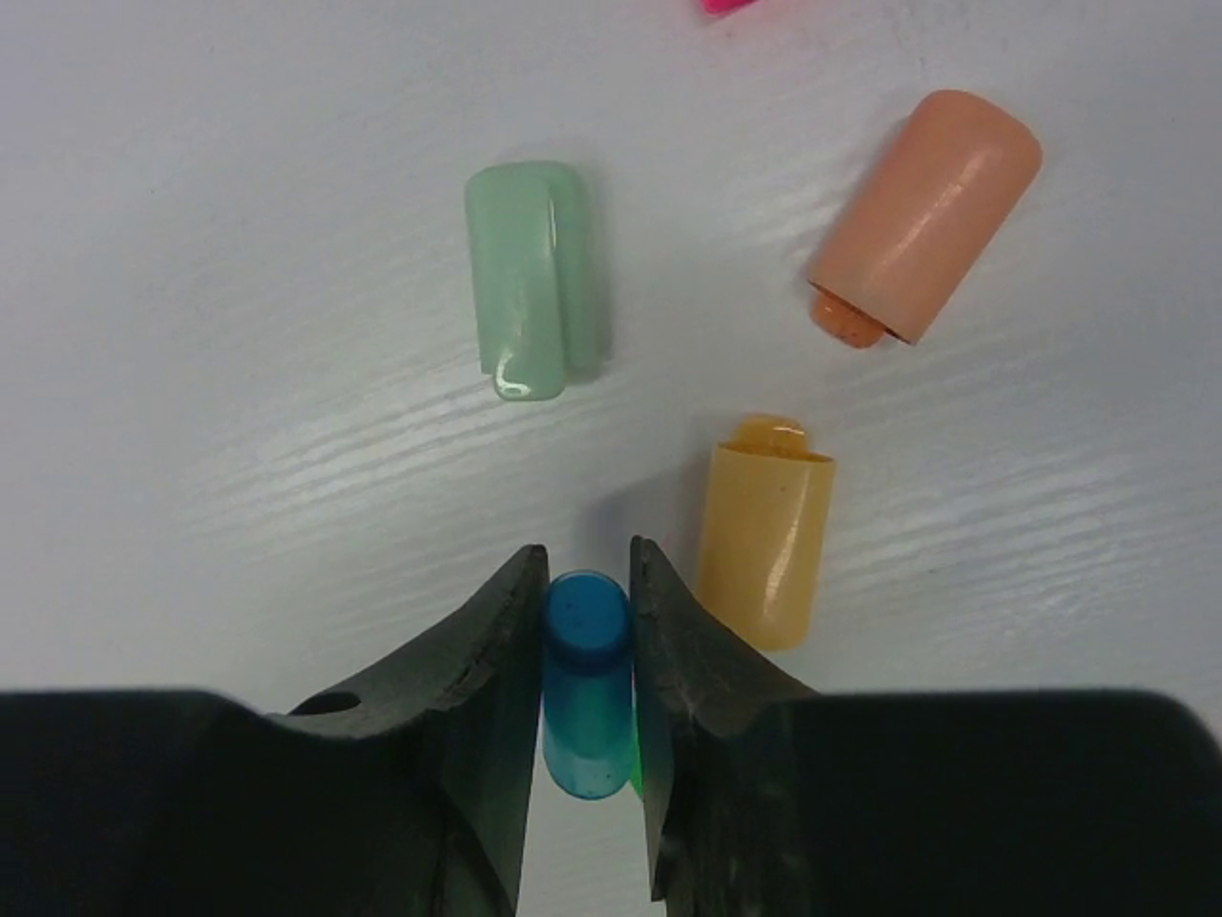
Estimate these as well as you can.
* **camera range to the orange cap at (944, 190):** 13.0 cm
* **width of the orange cap at (944, 190):** 2.3 cm
